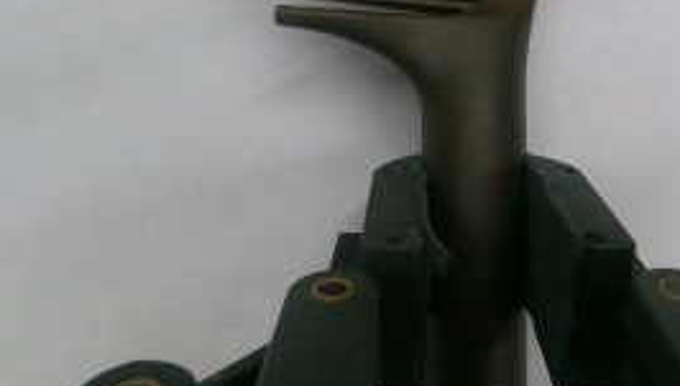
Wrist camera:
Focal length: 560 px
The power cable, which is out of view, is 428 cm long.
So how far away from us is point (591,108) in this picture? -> It's roughly 11.2 centimeters from the lens.
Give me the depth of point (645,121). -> 11.2 centimeters from the camera.
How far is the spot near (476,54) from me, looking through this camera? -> Roughly 8.4 centimeters.
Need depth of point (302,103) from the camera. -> About 11.3 centimeters.
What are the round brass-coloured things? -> Rings
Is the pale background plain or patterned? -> It is plain, with only soft shadows on it.
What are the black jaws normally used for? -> They are used for gripping and holding objects.
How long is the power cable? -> 428 cm
